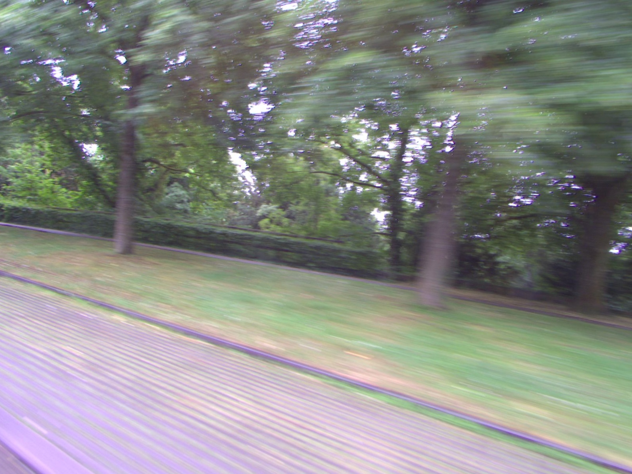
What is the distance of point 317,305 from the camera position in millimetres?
6827

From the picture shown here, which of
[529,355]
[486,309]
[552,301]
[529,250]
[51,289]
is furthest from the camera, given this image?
[529,250]

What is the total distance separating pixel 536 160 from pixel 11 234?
15123 millimetres

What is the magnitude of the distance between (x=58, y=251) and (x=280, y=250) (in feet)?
24.8

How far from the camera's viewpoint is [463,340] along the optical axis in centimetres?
572

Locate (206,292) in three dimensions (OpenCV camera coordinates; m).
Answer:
(-2.05, 0.99, 7.17)

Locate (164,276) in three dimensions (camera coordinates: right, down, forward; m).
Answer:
(-3.25, 0.81, 8.18)

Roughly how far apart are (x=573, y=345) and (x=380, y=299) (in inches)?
128

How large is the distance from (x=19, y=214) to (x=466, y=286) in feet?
75.0

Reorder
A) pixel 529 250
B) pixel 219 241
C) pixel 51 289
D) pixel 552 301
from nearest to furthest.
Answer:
pixel 51 289, pixel 219 241, pixel 552 301, pixel 529 250

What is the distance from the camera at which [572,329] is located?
27.6 ft

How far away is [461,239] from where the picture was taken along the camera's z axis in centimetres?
1934

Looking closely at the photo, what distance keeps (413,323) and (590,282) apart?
10.6 metres

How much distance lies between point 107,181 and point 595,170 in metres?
24.0

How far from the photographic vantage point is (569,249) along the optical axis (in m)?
17.6

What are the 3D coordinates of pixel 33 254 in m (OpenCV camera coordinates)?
(-7.24, 0.42, 9.69)

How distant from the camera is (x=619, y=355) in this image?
241 inches

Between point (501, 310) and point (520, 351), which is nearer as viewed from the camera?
point (520, 351)

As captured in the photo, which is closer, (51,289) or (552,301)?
(51,289)

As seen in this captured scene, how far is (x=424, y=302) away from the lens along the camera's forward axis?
24.1ft

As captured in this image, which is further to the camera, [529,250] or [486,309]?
[529,250]

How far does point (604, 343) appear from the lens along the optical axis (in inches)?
274

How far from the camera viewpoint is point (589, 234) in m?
13.7
